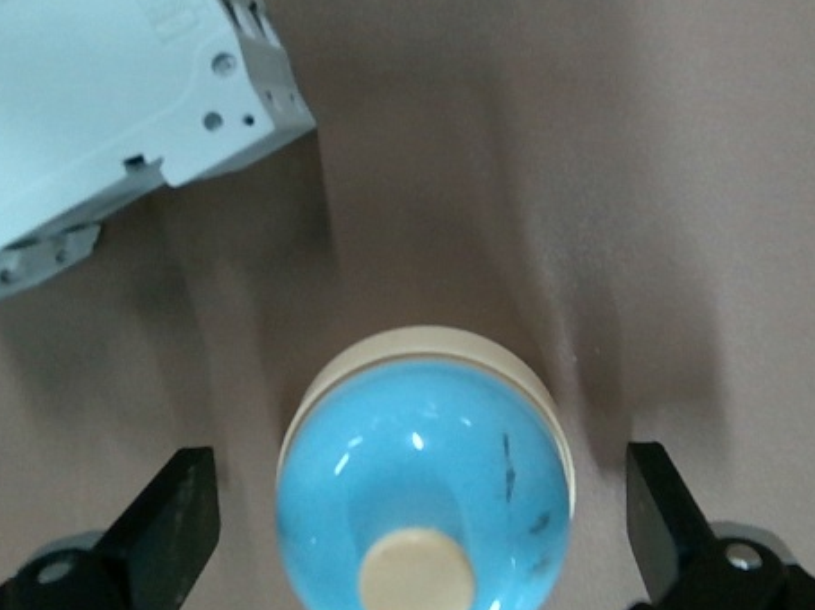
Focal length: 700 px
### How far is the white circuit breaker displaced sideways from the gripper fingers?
2.0in left

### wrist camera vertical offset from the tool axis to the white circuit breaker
3.5in up

